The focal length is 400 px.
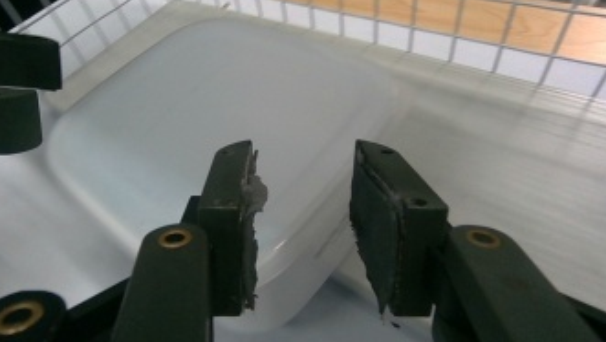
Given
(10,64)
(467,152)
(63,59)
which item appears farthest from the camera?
(63,59)

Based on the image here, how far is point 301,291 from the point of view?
0.601 ft

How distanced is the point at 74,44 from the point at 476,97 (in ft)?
1.028

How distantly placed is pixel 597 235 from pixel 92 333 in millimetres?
192

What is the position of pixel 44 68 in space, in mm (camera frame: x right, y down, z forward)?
(-119, -47, 171)

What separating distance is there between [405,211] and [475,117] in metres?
0.169

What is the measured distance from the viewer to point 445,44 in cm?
27.5

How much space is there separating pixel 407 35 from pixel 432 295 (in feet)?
0.808

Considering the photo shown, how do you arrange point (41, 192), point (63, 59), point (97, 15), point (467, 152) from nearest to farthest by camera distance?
point (467, 152)
point (41, 192)
point (63, 59)
point (97, 15)

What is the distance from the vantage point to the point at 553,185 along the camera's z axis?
0.192 metres

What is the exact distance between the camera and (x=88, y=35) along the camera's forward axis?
350mm

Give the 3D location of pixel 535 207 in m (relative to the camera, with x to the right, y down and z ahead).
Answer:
(0.103, 0.016, 0.186)

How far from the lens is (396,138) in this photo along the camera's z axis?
0.220 metres

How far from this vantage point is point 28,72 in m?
0.169

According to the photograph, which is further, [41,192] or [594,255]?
[41,192]

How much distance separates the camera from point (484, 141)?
21.2 centimetres

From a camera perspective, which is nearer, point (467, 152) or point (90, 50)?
point (467, 152)

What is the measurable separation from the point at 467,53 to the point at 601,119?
0.088 metres

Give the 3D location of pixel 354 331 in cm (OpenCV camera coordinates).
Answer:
(2.2, 6.9, 17.7)

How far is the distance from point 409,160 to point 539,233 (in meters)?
0.064

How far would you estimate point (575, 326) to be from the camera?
0.182 ft

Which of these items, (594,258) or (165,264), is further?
(594,258)

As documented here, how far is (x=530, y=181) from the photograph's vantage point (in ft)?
0.638
